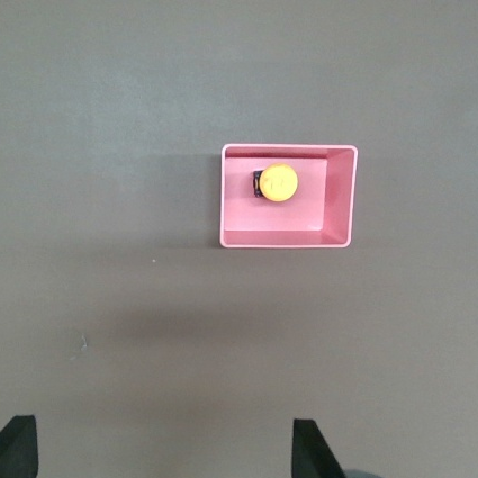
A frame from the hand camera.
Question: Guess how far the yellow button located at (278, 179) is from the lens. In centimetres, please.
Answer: 44.4

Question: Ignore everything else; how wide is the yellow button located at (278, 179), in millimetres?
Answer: 39

